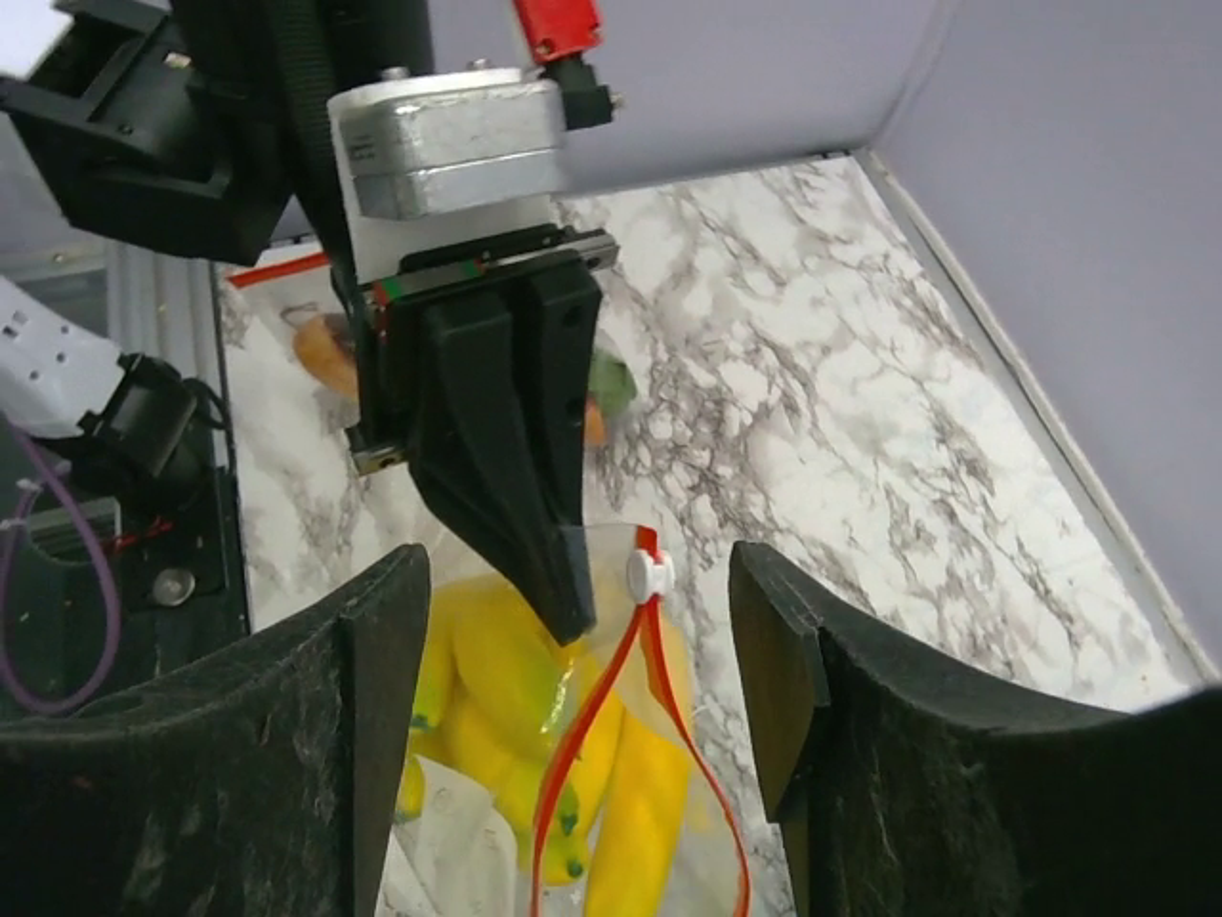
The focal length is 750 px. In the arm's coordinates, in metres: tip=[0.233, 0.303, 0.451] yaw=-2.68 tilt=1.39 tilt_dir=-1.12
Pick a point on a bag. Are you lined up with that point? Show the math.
Bag: pixel (499, 820)
Where the gripper would land if lowered straight down: (555, 691)
Error right in the image ≈ -0.017 m
Error up in the image ≈ -0.038 m
Image right, in the arm's axes = (cos(yaw), sin(yaw)) = (cos(-2.68), sin(-2.68)) = (-0.895, -0.445)
Image up, in the arm's axes = (-sin(yaw), cos(yaw)) = (0.445, -0.895)
Move = error right × image right + error up × image up = -0.017 × (-0.895, -0.445) + (-0.038) × (0.445, -0.895) = (-0.002, 0.042) m
New position = tip + move = (0.233, 0.303) + (-0.002, 0.042) = (0.231, 0.345) m
Distance to move = √((-0.002)² + 0.042²) = 0.042 m
Lined up (within 0.02 m)? 0.042 ≥ 0.02, so no
